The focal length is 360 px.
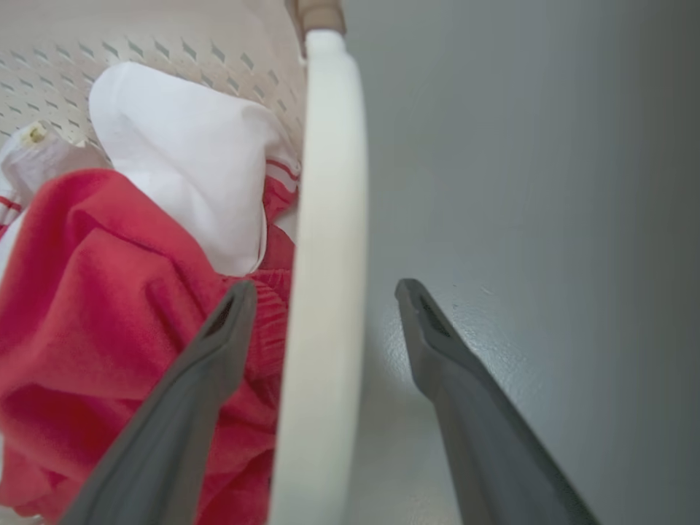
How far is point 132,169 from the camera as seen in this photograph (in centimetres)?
14.3

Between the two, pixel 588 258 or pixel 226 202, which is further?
pixel 588 258

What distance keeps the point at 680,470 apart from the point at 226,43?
0.27 metres

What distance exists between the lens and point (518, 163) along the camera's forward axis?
0.684 ft

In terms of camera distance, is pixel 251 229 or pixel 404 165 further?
pixel 404 165

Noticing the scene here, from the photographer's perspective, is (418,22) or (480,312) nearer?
(480,312)

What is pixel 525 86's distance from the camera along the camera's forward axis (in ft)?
0.71

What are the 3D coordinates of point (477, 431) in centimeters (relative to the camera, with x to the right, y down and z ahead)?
(2.3, 3.1, 6.8)

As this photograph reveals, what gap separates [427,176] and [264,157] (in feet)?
0.34

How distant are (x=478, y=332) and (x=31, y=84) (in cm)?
25.5

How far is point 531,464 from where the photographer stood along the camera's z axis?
0.197 feet

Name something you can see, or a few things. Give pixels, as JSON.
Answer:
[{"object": "crumpled red garment", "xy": [95, 292]}]

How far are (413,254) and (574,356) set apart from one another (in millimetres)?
92

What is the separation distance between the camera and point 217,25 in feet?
0.41

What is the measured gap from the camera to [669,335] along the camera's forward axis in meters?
0.18

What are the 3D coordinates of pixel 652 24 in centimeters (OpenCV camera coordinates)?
(18.0, -14.2, 21.8)

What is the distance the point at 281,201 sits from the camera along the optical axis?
0.16 metres

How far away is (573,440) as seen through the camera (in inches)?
6.90
